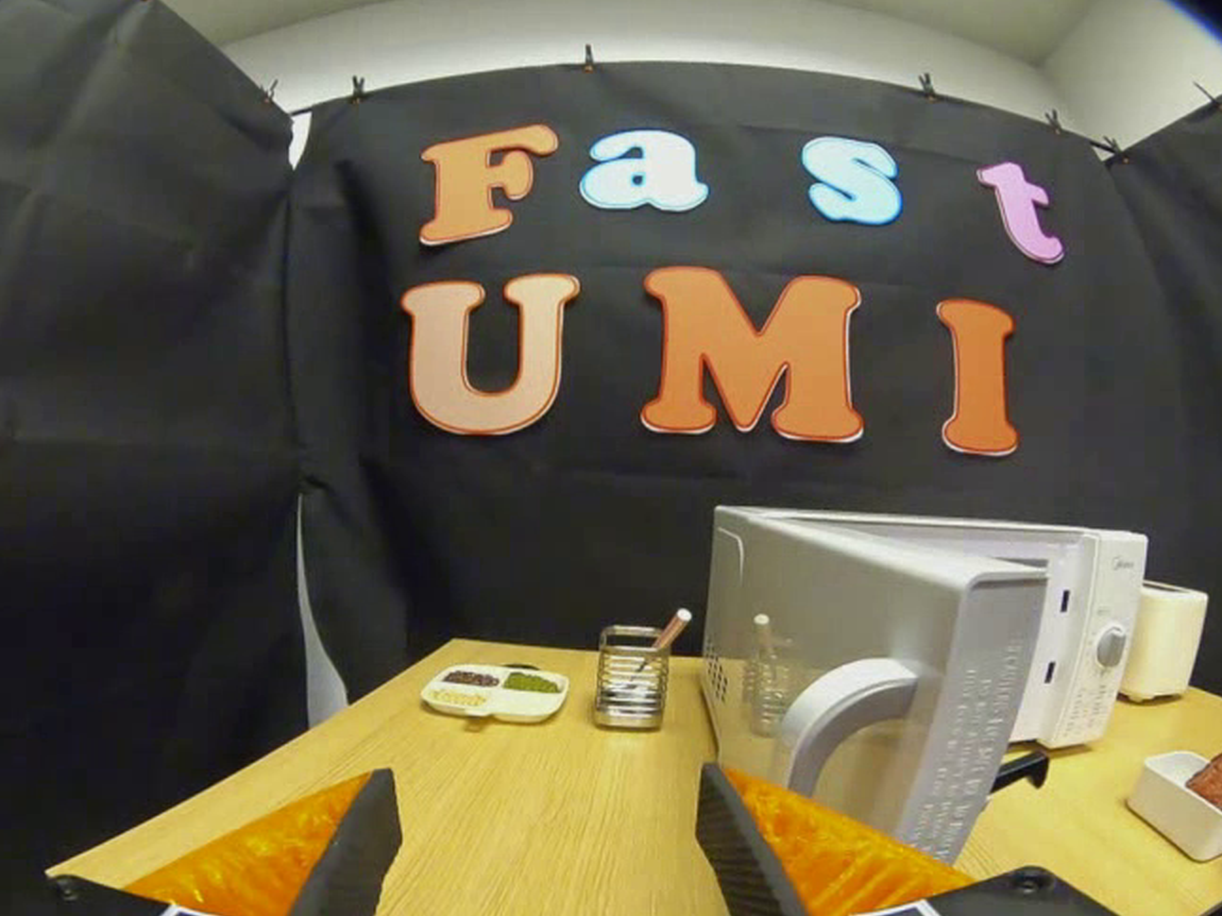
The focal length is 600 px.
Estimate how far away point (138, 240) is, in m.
0.66
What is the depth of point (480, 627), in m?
1.07
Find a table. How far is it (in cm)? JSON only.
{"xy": [541, 852], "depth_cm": 36.3}
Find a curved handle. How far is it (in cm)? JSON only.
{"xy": [833, 720], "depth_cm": 13.7}
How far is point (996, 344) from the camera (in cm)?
79.5
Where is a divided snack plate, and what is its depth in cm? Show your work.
Location: (495, 694)
Edge pixels: (422, 689), (567, 696)
Size in pixels = sqrt((567 - 422)^2 + (696 - 689)^2) = 145 px
Physical size ≈ 17.1 cm
Distance = focal length * physical size / size in pixels = 600 * 17.1 / 145 = 70.8 cm
